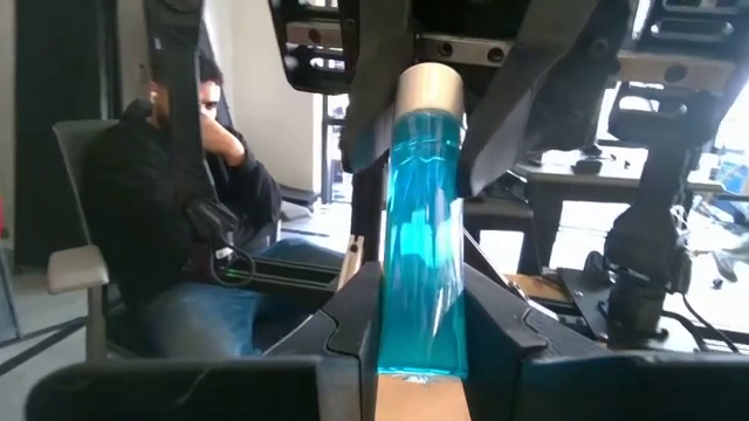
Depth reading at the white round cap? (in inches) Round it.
4 inches.
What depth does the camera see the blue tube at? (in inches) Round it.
3 inches.
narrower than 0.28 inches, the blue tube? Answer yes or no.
No.
